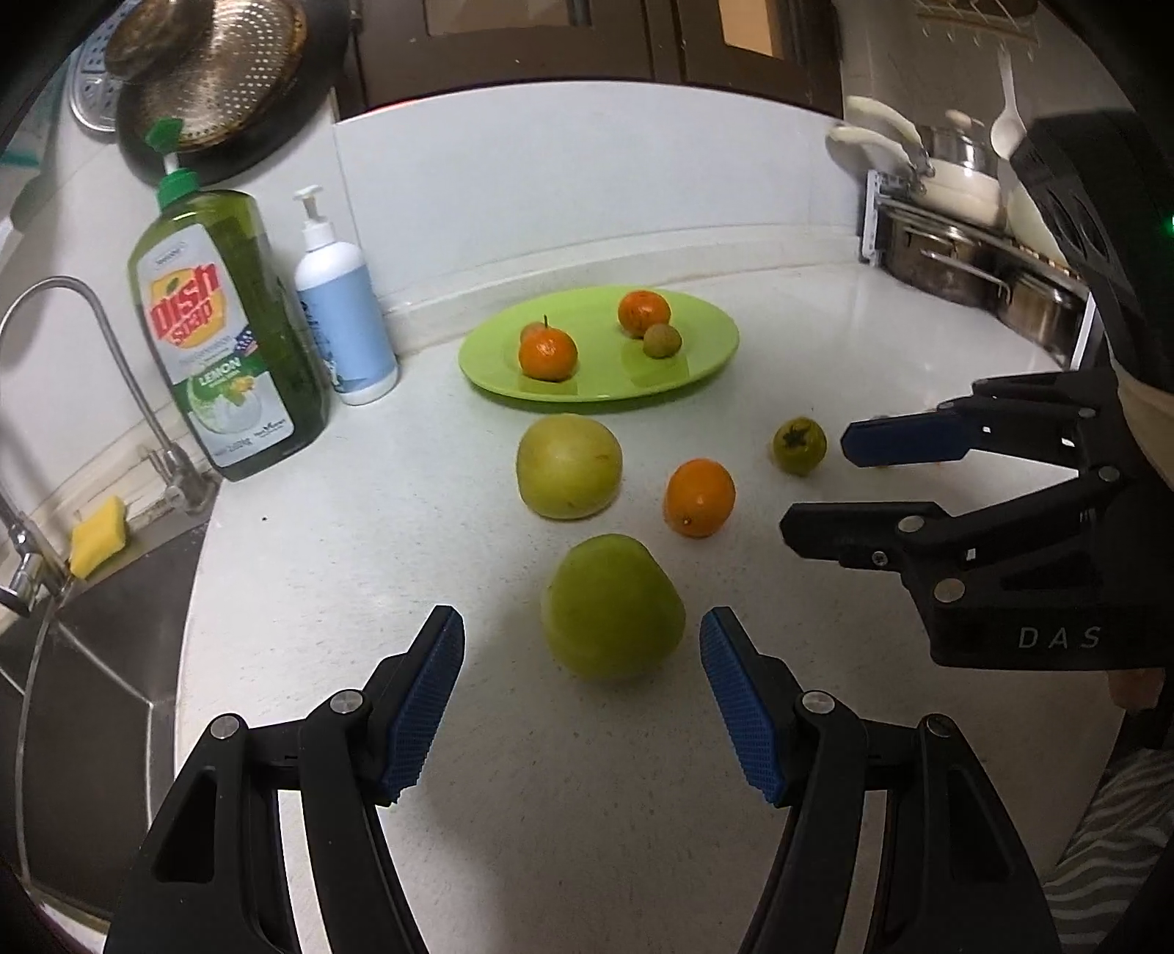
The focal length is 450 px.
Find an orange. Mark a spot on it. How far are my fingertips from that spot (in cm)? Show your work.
Where the fingertips would meet: at (580, 616), depth ≈ 13.1 cm
Orange: at (698, 498), depth ≈ 18.6 cm
Forward = object depth − fingertip depth = 18.6 − 13.1 = 5.5 cm
Right of the fingertips ≈ 5.0 cm
Down from the fingertips ≈ -3.5 cm
Total distance = √(forward² + right² + down²) = √(5.5² + 5.0² + (-3.5)²) = 8.2 cm
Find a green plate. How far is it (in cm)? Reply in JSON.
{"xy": [613, 369], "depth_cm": 31.8}
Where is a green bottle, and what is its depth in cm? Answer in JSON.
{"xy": [218, 316], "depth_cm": 20.9}
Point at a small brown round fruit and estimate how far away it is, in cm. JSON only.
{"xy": [662, 339], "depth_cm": 31.1}
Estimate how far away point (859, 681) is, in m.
0.138
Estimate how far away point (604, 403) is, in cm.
29.3
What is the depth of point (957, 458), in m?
0.122
